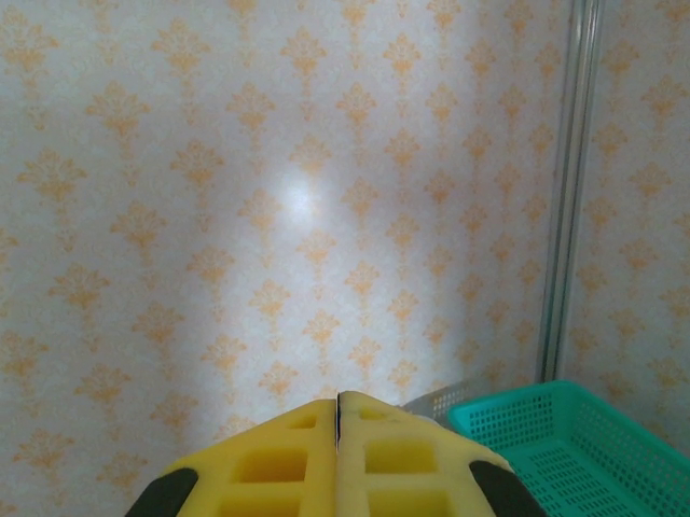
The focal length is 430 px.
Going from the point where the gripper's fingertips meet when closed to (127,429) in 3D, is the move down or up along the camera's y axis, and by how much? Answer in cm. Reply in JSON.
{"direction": "down", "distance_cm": 17.7}

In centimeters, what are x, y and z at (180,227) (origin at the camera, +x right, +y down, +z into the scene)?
(-18.7, -3.7, 49.6)

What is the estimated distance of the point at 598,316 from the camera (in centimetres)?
76.8

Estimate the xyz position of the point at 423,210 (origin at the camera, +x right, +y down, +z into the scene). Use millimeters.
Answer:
(128, -75, 652)

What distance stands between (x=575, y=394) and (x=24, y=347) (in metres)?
0.82

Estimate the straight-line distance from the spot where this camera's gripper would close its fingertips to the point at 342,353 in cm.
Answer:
56.5

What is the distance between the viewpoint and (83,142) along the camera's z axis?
0.43 m

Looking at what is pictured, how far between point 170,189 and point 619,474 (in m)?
0.78

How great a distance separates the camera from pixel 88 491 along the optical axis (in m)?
0.52

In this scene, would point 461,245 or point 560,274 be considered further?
point 560,274

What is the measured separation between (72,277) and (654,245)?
0.82 m

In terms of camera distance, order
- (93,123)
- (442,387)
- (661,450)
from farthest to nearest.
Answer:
(442,387) > (661,450) > (93,123)

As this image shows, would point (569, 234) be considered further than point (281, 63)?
Yes

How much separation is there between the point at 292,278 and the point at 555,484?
0.53 metres

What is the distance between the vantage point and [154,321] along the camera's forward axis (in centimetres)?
50.9

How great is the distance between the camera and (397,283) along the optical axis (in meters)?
0.66

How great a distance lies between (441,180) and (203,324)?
40.5cm

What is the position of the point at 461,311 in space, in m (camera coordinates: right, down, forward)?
(0.214, 0.092, 0.744)

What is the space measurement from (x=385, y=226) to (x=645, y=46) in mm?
474

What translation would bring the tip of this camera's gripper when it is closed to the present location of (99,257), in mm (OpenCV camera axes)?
(-266, -36, 371)

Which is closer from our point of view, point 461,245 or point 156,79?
point 156,79

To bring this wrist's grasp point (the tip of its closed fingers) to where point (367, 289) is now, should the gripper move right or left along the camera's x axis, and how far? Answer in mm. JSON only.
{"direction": "right", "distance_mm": 40}

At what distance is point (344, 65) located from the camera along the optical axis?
53.9 cm

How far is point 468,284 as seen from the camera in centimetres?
73.6

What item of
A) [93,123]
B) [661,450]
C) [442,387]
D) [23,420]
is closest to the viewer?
[93,123]

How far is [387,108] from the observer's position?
0.58 m

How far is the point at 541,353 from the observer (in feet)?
2.83
